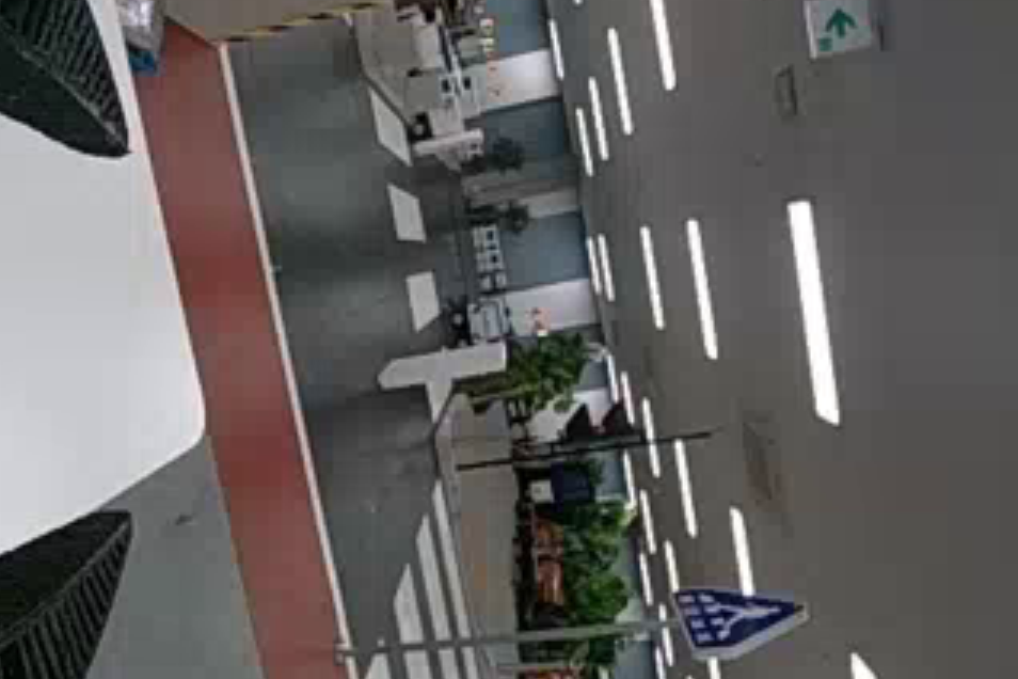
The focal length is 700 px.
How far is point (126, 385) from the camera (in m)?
0.576
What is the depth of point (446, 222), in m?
10.557
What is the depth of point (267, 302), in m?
3.156
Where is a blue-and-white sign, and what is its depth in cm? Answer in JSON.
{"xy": [734, 622], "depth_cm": 276.2}
